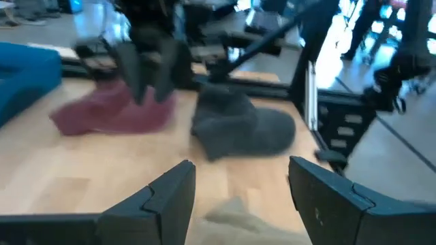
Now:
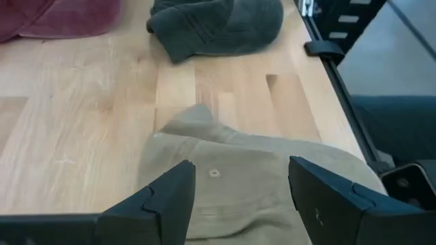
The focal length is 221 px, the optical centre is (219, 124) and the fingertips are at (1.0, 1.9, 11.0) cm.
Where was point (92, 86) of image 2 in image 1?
[143, 174]
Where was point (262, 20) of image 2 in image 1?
[279, 131]
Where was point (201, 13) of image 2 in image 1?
[235, 124]
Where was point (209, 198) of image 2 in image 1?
out of view
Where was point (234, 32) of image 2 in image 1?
[257, 138]
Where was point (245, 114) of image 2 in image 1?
[269, 208]
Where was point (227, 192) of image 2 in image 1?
out of view
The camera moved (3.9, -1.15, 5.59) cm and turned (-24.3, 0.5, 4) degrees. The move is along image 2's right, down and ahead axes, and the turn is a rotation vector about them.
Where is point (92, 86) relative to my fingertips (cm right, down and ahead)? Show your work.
Match in image 1: (143, 174)
Lens distortion: small
Corrected for the turn = (143, 174) rotated by (24.3, -0.5, -4) degrees = (142, 84)
Shift in x = 142 - 92 = 50 px
Pixels from centre = 142 - 219 = -77 px
Depth = (focal length × move right - pixels from centre × move ahead) / shift = (221 × 3.9 - (-77) × 5.59) / 50 = (861.9 - (-430.43)) / 50 = 1292.33 / 50 = 25.8 cm
Right of the camera = (x - centre x) × depth / focal length = (92 - 219) × 25.8 / 221 = -14.8 cm
Down from the camera = (y - centre y) × depth / focal length = (86 - 124) × 25.8 / 221 = -4.4 cm
Offset = (right, down, depth) - fingertips = (-14.8, -4.4, 25.8) - (1.0, 1.9, 11.0) = (-15.8, -6.3, 14.8) cm
Between the fingers? no
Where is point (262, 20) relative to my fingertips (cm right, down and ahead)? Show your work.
Match in image 1: (279, 131)
Lens distortion: small
Corrected for the turn = (279, 131) rotated by (24.3, -0.5, -4) degrees = (279, 28)
Shift in x = 279 - 262 = 17 px
Pixels from centre = 279 - 219 = 60 px
Depth = (focal length × move right - pixels from centre × move ahead) / shift = (221 × 3.9 - 60 × 5.59) / 17 = (861.9 - 335.4) / 17 = 526.5 / 17 = 31.0 cm
Right of the camera = (x - centre x) × depth / focal length = (262 - 219) × 31.0 / 221 = 6.0 cm
Down from the camera = (y - centre y) × depth / focal length = (20 - 124) × 31.0 / 221 = -14.6 cm
Offset = (right, down, depth) - fingertips = (6.0, -14.6, 31.0) - (1.0, 1.9, 11.0) = (5.0, -16.5, 20.0) cm
Between the fingers? no
